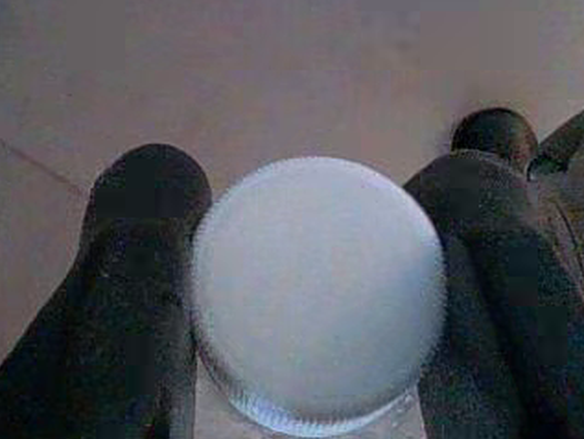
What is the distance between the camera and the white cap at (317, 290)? 7.8 cm
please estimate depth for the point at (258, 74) 60.4 cm
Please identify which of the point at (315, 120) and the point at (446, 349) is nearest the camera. The point at (446, 349)
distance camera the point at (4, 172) 63.8 cm
